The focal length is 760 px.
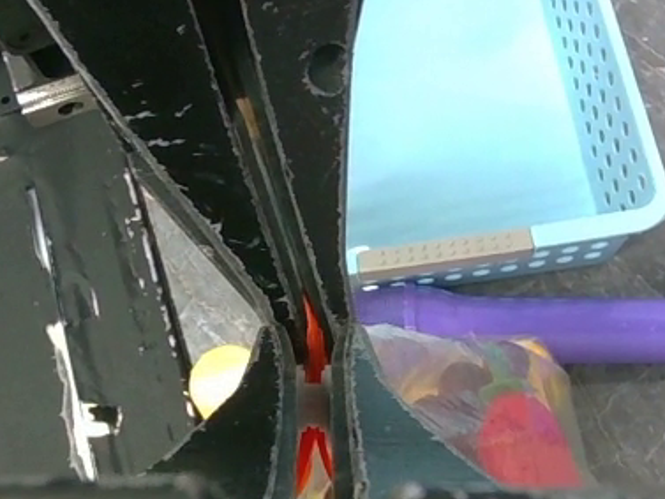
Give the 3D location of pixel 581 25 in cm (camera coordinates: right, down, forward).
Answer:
(13.6, -12.2, 41.6)

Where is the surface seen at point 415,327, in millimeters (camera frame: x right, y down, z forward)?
(40, 38, 373)

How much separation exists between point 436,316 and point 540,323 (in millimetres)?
52

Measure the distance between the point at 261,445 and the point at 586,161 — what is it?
0.388m

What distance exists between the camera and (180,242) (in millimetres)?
455

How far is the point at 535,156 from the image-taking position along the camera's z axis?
446mm

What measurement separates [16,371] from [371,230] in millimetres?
218

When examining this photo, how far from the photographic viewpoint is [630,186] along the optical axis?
0.373 meters

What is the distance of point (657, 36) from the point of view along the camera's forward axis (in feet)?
1.545

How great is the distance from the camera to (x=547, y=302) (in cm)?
38.5

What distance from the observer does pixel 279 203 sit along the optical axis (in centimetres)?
13.8

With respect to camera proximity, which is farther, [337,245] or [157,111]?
[337,245]

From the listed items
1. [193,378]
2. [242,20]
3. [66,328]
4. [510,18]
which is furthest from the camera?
[510,18]

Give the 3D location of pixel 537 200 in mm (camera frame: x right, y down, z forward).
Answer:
(117, -28, 435)

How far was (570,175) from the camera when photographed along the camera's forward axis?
1.439 ft

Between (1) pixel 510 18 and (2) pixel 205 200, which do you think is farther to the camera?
(1) pixel 510 18

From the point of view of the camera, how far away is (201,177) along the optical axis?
5.07 inches

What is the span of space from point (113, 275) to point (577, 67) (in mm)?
294

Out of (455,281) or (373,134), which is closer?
(455,281)

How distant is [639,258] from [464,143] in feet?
0.388

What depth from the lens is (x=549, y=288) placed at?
16.41 inches

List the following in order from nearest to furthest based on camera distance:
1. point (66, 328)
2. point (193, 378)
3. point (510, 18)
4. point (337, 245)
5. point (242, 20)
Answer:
point (242, 20) < point (337, 245) < point (193, 378) < point (66, 328) < point (510, 18)

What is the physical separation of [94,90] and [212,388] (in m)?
0.285
